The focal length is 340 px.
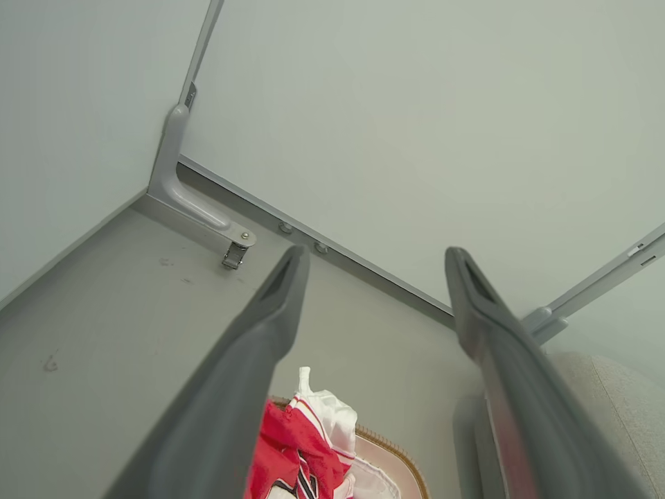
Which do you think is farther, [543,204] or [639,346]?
[639,346]

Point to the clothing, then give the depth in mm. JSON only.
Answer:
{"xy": [298, 444], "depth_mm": 382}

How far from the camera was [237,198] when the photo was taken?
85.6cm

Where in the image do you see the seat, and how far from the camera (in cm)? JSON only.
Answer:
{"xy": [623, 409], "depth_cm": 47.7}

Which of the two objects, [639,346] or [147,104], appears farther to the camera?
[639,346]

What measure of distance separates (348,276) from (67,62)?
2.255 ft

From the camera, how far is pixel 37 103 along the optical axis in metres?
0.297

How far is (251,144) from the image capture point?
69.1 cm

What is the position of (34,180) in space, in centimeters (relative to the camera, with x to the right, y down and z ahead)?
(-29.8, -6.9, 35.1)

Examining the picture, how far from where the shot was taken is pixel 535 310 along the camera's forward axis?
0.842 metres

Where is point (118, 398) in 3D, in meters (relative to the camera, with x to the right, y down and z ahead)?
(-0.289, 0.201, 0.479)

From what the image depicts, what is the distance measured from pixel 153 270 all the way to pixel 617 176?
90.6 centimetres

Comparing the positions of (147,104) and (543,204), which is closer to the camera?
(147,104)

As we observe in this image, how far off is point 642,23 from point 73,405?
3.240 feet

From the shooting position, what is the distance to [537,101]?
55.0cm

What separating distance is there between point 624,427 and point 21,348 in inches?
33.67

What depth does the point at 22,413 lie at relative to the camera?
0.420m

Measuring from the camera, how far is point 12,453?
394mm

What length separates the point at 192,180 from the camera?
803mm
